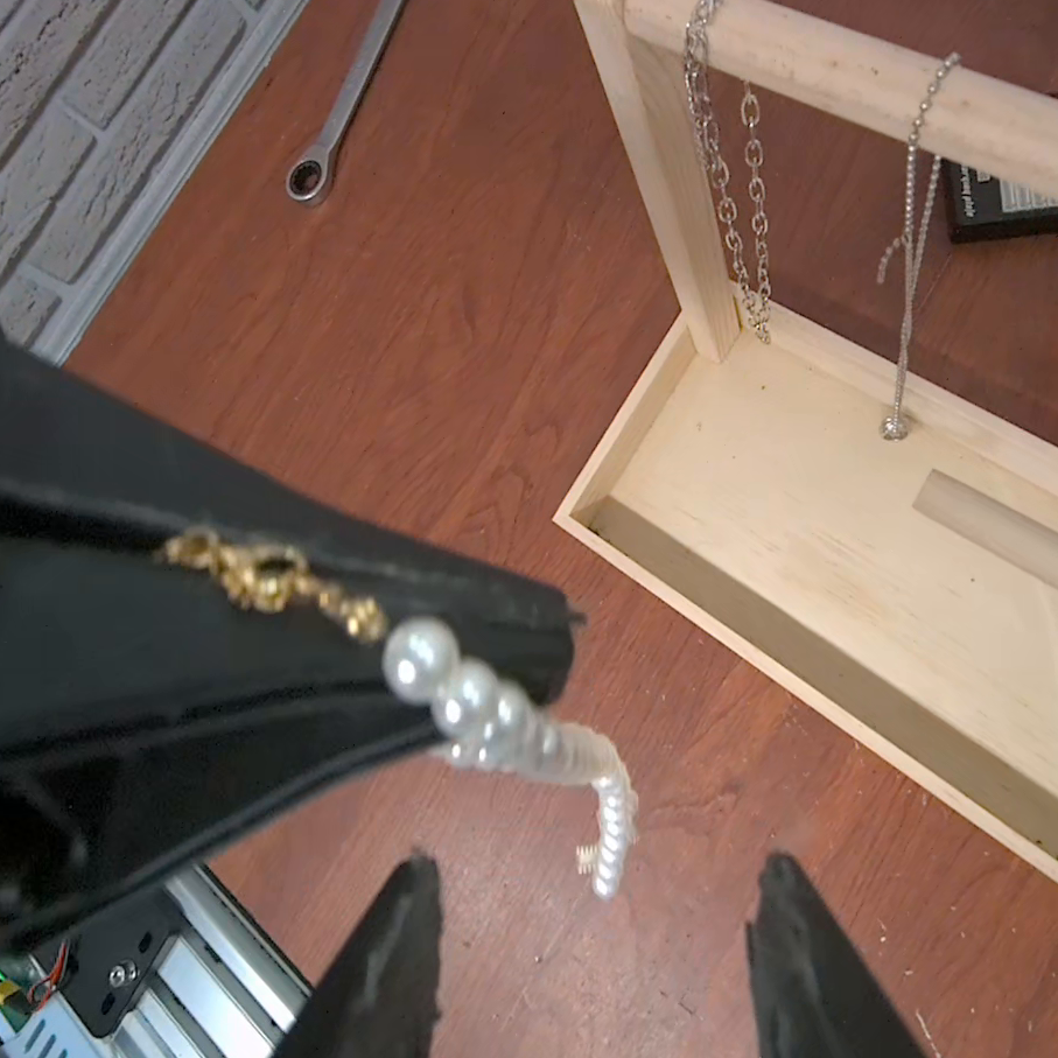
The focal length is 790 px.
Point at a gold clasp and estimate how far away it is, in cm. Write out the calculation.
Pixel: (271, 573)
Edge pixels: (162, 546), (384, 612)
Apparent span = sqrt((384 - 162)^2 + (612 - 546)^2) = 232 px
Physical span ≈ 2.3 cm
Distance = focal length * physical span / apparent span = 790 * 2.3 / 232 = 7.8 cm
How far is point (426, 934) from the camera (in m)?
0.09
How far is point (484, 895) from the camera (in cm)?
39.8
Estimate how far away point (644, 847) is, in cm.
38.7
